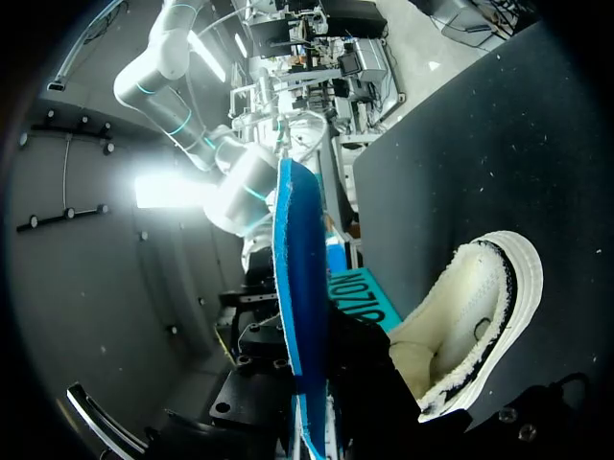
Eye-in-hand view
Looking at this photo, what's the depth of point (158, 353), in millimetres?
Relative to the camera, point (158, 353) sits at a depth of 1996 millimetres.
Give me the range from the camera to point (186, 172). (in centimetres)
Point (186, 172) is at a depth of 285.7 centimetres.
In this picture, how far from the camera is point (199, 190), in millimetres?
Relative to the camera, point (199, 190) sits at a depth of 2520 millimetres.
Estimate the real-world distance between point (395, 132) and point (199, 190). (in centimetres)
The distance separating point (395, 132) and point (199, 190) is roughly 288.3 centimetres.
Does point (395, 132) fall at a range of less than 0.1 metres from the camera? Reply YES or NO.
NO.
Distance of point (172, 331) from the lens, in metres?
Along the camera's viewing axis, point (172, 331) is 2.416 metres out.
